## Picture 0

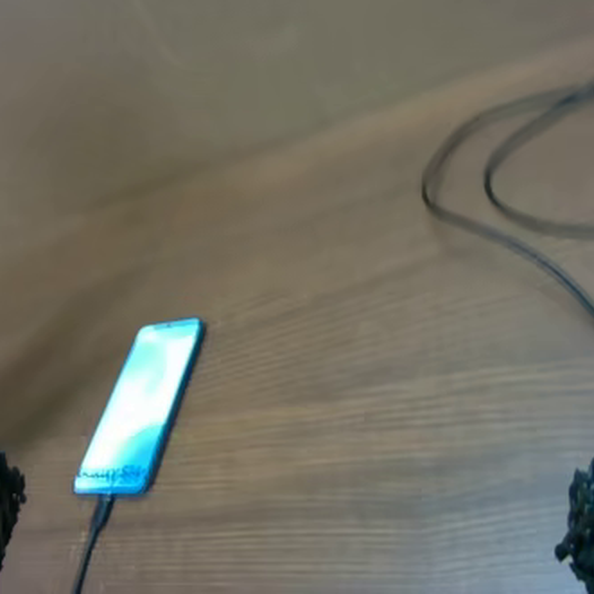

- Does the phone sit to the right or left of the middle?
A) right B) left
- B
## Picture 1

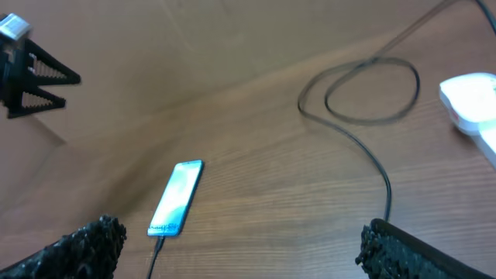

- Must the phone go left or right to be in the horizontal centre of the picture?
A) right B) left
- A
